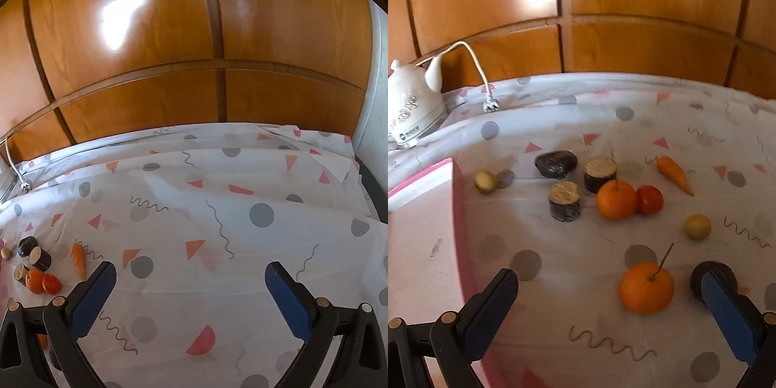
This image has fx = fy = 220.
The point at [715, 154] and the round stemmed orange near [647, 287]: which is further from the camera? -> The point at [715, 154]
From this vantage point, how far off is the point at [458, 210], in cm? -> 21.3 centimetres
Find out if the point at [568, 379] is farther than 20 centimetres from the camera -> No
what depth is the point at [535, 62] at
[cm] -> 42.0 centimetres
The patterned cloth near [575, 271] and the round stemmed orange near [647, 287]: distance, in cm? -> 6.7 centimetres
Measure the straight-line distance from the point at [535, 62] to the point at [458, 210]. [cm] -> 37.0 centimetres
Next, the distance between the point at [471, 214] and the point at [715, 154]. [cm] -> 34.0 centimetres
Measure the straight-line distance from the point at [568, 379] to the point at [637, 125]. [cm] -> 34.0 centimetres
